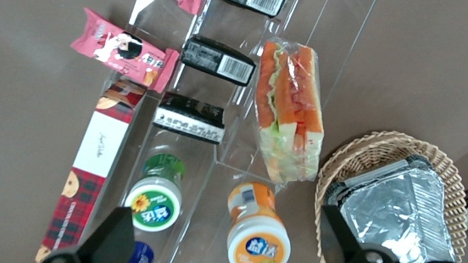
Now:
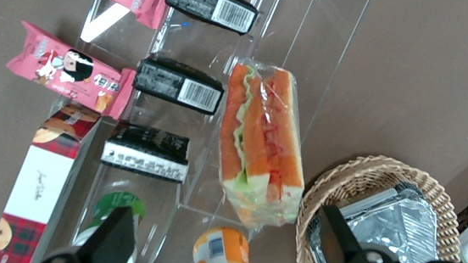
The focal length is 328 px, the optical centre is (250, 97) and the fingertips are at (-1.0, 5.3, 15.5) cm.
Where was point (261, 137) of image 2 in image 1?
[289, 97]
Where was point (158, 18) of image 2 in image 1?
[197, 4]
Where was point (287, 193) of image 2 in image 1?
[310, 140]
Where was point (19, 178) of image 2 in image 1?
[85, 138]
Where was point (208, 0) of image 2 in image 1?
out of view
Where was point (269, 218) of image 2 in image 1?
[293, 170]
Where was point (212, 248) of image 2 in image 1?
[244, 197]
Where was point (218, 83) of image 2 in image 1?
[250, 59]
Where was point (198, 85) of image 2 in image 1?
[234, 60]
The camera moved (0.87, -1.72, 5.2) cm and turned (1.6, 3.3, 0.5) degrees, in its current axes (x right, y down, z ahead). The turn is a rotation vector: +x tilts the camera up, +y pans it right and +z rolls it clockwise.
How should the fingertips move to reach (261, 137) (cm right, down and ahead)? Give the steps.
In image 1: (289, 97)
Lens distortion: small
Corrected for the turn = (289, 97) rotated by (-1.6, -3.3, -0.5) degrees = (270, 106)
Shift in y = 106 - 137 = -31 px
Pixels from centre = 106 - 97 = 9 px
Depth = (focal length * move down - pixels from centre * move ahead) / shift = (328 * (-1.72) - 9 * 5.2) / (-31) = (-564.16 - 46.8) / (-31) = -610.96 / (-31) = 19.7 cm
Right of the camera = (x - centre x) * depth / focal length = (261 - 250) * 19.7 / 328 = 0.7 cm
Down from the camera = (y - centre y) * depth / focal length = (137 - 97) * 19.7 / 328 = 2.4 cm
From the fingertips = (right, down, depth) - fingertips = (0.7, 2.4, 19.7) - (-1.0, 5.3, 15.5) = (1.7, -2.9, 4.2) cm
Is that point where the fingertips would close? no
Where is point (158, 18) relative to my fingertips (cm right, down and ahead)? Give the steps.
In image 1: (197, 4)
Lens distortion: small
Corrected for the turn = (197, 4) rotated by (-1.6, -3.3, -0.5) degrees = (177, 13)
Shift in x = 177 - 158 = 19 px
Pixels from centre = 177 - 250 = -73 px
Depth = (focal length * move right - pixels from centre * move ahead) / shift = (328 * 0.87 - (-73) * 5.2) / 19 = (285.36 - (-379.6)) / 19 = 664.96 / 19 = 35.0 cm
Right of the camera = (x - centre x) * depth / focal length = (158 - 250) * 35.0 / 328 = -9.8 cm
Down from the camera = (y - centre y) * depth / focal length = (18 - 97) * 35.0 / 328 = -8.4 cm
From the fingertips = (right, down, depth) - fingertips = (-9.8, -8.4, 35.0) - (-1.0, 5.3, 15.5) = (-8.8, -13.7, 19.5) cm
Is that point where the fingertips would close? no
